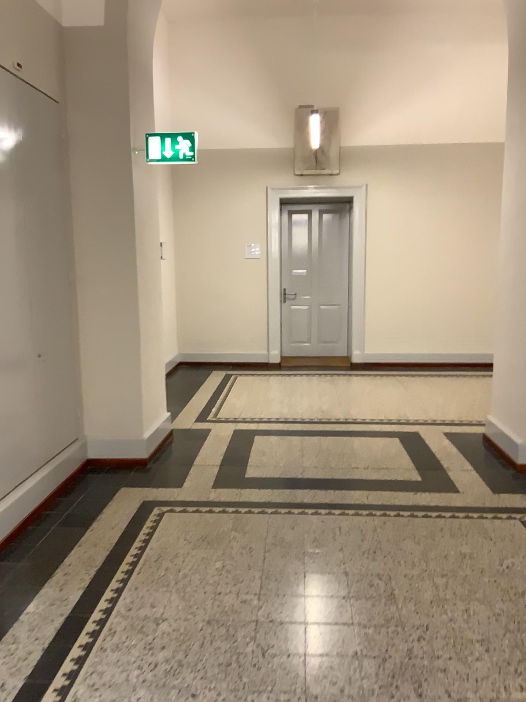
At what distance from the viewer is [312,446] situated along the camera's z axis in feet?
15.2

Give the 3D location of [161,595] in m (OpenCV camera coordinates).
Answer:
(-0.46, 1.10, 2.62)

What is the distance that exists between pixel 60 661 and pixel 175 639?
1.41 ft

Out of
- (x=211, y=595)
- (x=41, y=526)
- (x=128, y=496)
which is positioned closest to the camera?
(x=211, y=595)

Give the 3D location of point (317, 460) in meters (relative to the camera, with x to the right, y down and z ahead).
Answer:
(0.40, 0.83, 4.33)

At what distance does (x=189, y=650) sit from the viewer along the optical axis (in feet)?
7.38

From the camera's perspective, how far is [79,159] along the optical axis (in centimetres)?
396

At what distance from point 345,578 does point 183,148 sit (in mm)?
2957

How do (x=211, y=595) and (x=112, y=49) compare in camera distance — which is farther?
(x=112, y=49)

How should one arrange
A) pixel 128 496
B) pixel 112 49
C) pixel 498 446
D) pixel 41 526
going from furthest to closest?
pixel 498 446
pixel 112 49
pixel 128 496
pixel 41 526

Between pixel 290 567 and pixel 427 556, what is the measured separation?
70 cm

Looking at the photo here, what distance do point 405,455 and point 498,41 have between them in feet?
11.5

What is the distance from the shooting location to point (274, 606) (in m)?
2.54

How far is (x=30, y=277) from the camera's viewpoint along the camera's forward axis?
3.38 m

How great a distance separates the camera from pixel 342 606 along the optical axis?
99.6 inches

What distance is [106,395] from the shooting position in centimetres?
427

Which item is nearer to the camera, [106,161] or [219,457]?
[106,161]

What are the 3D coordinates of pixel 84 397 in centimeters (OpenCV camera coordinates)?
(-128, 35, 420)

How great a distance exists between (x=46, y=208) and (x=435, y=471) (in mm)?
3114

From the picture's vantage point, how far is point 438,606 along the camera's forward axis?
2.52 meters

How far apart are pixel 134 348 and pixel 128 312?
0.26 metres

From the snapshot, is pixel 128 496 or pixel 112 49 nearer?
pixel 128 496

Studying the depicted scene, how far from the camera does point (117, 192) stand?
4.12 meters
